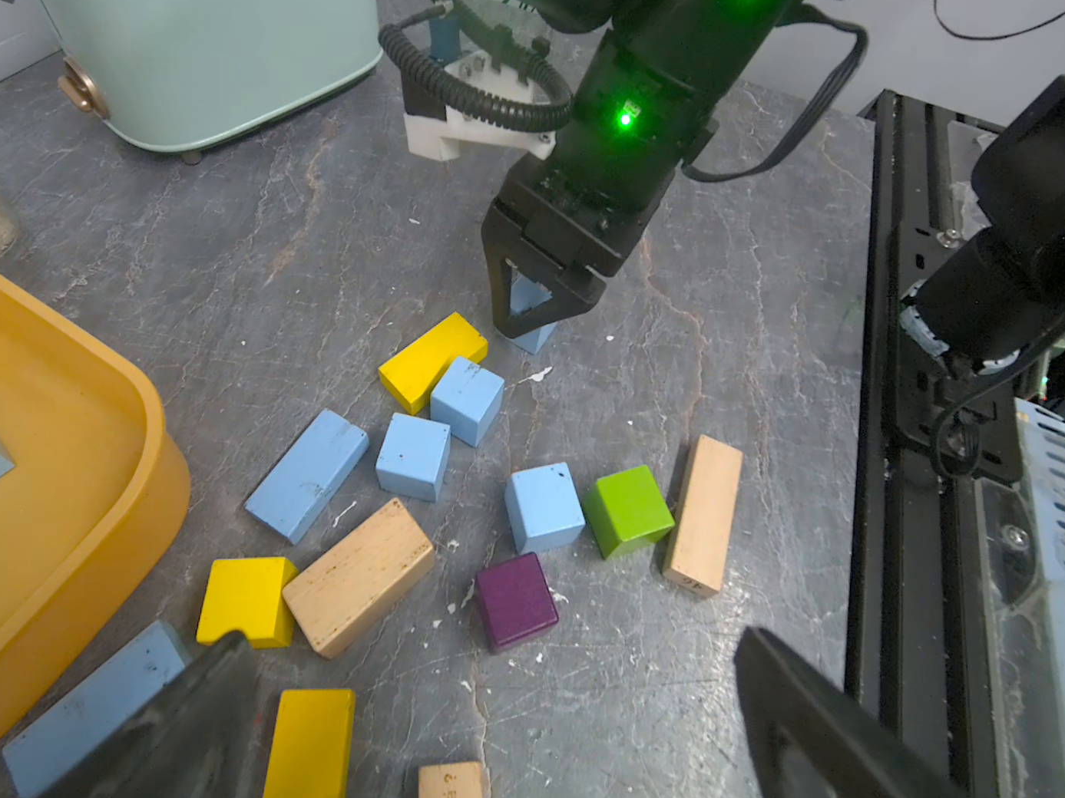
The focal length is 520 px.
Edge to edge, the blue block at (286, 503) spans 32 mm.
The estimated depth of the blue block at (286, 503) from the camera is 250 mm.
The real width of the purple cube at (517, 605) is roughly 31 mm.
In camera coordinates, the light-blue cube at (542, 503) has a depth of 244 mm.
